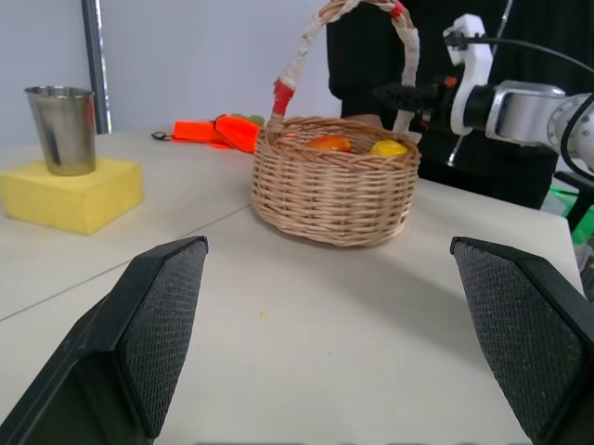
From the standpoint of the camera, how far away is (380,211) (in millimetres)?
402

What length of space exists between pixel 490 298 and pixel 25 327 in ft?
0.99

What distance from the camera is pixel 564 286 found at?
0.222 ft

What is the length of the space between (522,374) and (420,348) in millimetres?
223

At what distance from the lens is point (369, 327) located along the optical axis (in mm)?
297

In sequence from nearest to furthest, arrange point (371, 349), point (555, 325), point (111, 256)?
point (555, 325) → point (371, 349) → point (111, 256)

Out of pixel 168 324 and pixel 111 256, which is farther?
pixel 111 256

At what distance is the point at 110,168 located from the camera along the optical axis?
1.455 feet

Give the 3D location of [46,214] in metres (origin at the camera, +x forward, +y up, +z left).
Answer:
(0.389, 0.010, 0.269)

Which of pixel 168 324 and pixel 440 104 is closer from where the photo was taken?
pixel 168 324

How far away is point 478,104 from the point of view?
0.37 metres

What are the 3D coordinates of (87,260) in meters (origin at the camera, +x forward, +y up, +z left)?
(0.340, -0.034, 0.196)

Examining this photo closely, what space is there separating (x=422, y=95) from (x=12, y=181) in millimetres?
450

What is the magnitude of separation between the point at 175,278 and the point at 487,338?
0.07 metres

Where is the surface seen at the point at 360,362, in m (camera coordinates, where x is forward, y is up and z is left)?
(0.260, -0.099, -0.045)

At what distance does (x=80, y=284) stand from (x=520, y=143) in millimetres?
431

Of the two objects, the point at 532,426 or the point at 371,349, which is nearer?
the point at 532,426

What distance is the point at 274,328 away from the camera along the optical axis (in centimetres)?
28.3

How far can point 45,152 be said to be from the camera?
39.2 centimetres

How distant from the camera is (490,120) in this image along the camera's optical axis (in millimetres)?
365

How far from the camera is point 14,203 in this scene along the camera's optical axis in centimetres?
39.4

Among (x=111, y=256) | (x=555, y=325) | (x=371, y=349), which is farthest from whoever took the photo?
(x=111, y=256)

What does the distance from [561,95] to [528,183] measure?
0.46 m
